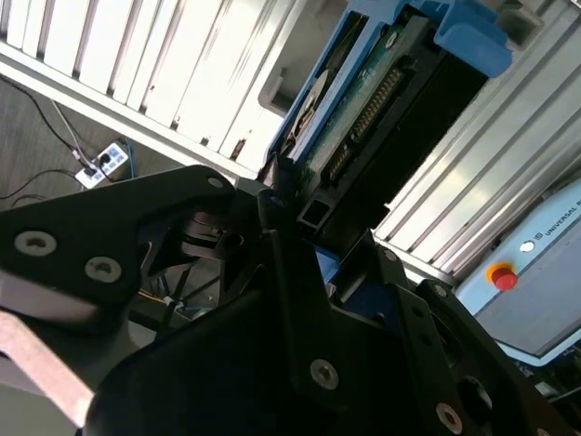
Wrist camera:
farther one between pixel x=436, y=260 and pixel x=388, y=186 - pixel x=436, y=260
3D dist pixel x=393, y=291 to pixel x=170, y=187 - 67 mm
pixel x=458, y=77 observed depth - 97 mm
